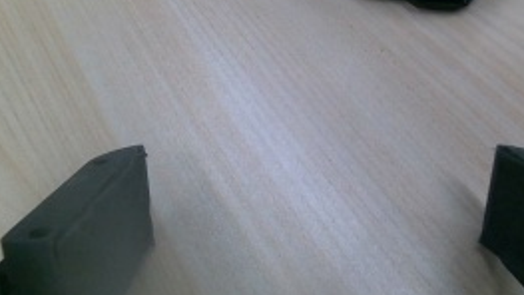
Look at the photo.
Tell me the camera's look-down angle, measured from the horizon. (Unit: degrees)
61 deg.

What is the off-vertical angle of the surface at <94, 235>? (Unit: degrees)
3 deg.

